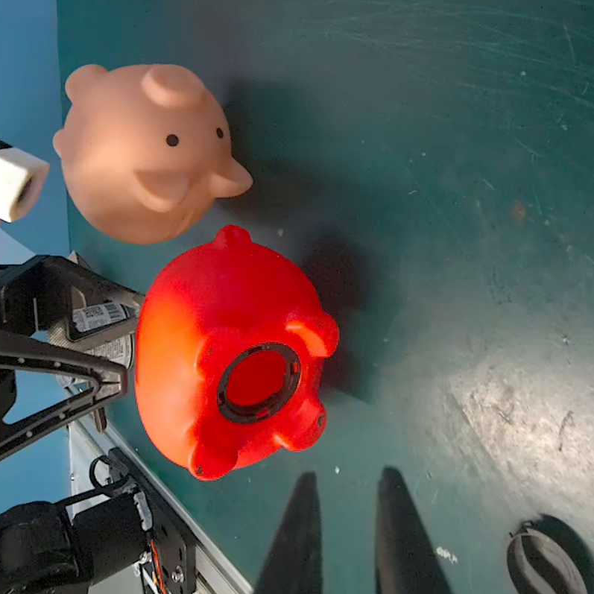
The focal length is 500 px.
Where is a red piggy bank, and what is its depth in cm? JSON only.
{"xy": [234, 326], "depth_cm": 23.7}
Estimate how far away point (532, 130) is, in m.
0.202
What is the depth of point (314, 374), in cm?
26.8
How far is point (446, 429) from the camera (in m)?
0.242
